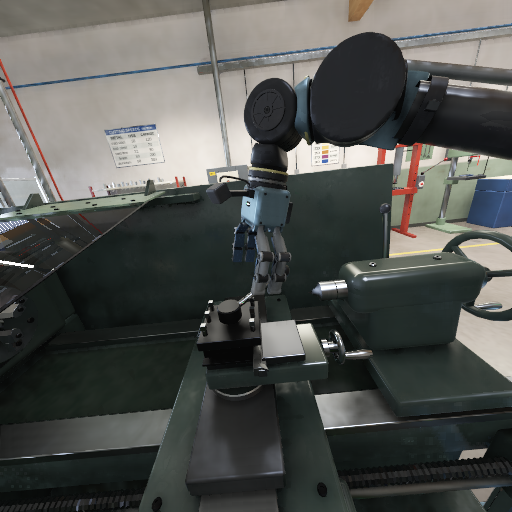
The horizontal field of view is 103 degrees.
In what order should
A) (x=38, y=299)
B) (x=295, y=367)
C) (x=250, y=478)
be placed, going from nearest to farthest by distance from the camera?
(x=250, y=478), (x=295, y=367), (x=38, y=299)

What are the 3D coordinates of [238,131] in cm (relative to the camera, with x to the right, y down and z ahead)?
(-31.3, -222.9, 360.6)

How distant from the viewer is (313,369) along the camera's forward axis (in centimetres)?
36.1

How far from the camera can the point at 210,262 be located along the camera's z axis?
0.86 metres

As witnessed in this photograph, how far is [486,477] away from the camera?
390 mm

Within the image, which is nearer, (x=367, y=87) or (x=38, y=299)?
(x=367, y=87)

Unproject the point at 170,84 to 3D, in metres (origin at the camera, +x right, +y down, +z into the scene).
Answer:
(-1.417, -2.843, 3.339)

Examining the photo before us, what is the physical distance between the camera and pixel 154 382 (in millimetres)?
555

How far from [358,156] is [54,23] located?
518.5 centimetres

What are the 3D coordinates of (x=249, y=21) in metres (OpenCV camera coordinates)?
(-0.099, -3.589, 3.083)

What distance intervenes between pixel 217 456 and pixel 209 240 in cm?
66.1

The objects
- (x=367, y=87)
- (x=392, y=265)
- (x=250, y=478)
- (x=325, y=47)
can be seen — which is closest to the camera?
(x=367, y=87)

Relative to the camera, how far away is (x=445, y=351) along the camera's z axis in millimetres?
473

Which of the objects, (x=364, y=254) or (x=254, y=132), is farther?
(x=364, y=254)

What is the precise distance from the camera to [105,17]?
2.94 metres

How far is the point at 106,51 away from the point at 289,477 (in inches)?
203.10

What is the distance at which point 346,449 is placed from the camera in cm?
44.7

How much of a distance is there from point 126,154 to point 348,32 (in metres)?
4.19

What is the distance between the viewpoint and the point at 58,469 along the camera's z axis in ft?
1.45

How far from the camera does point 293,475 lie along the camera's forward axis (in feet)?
1.00

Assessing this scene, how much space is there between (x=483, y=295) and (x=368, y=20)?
4214mm

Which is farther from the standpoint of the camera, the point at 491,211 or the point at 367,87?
the point at 491,211

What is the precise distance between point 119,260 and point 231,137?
352.7cm
